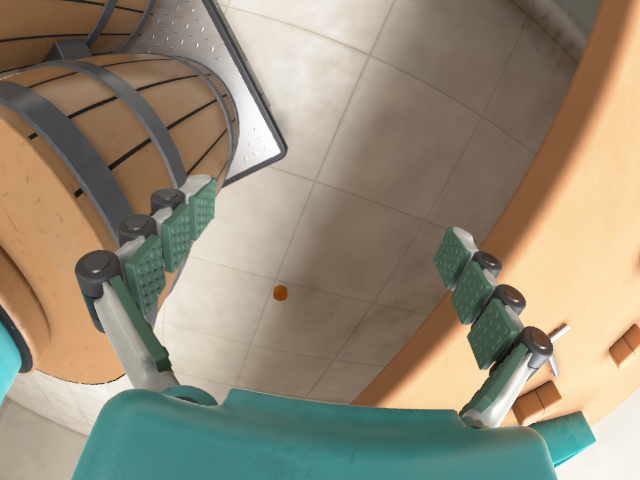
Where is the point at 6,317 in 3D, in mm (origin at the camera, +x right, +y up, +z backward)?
(-270, -67, -162)

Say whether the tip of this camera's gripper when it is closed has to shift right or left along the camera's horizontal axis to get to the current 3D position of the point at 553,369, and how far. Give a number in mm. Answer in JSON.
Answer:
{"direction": "right", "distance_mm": 330}

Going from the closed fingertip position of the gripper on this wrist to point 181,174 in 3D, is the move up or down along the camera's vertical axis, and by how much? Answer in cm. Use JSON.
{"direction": "up", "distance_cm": 6.2}

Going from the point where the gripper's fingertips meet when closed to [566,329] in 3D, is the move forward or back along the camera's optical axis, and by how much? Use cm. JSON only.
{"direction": "forward", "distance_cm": 12.6}

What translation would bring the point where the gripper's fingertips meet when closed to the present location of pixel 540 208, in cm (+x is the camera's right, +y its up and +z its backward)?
(16.8, 1.5, -5.1)

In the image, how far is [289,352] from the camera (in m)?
1.412

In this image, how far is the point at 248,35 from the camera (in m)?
0.699

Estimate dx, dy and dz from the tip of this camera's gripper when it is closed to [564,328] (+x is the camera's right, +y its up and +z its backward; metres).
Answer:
(0.284, -0.114, -0.128)

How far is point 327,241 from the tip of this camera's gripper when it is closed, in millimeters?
933

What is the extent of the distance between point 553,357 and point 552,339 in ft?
0.173

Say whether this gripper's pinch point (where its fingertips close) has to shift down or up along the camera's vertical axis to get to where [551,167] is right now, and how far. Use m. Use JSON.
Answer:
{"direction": "up", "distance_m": 0.048}

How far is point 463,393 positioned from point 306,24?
0.886m

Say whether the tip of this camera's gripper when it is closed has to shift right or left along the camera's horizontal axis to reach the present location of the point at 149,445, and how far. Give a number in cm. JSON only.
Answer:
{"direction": "left", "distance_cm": 2.8}

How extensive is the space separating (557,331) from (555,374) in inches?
5.25

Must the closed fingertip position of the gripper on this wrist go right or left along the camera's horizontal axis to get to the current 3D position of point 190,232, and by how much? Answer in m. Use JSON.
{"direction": "left", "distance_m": 0.063}

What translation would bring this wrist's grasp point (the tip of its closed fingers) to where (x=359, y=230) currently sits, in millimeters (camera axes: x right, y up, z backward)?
(131, 23, -918)

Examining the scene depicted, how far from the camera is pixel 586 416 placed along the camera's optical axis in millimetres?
688

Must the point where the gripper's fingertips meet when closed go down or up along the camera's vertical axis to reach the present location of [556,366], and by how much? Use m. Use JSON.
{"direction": "down", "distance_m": 0.189}

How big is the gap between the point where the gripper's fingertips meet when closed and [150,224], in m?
0.084

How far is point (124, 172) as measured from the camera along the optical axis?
21.8cm
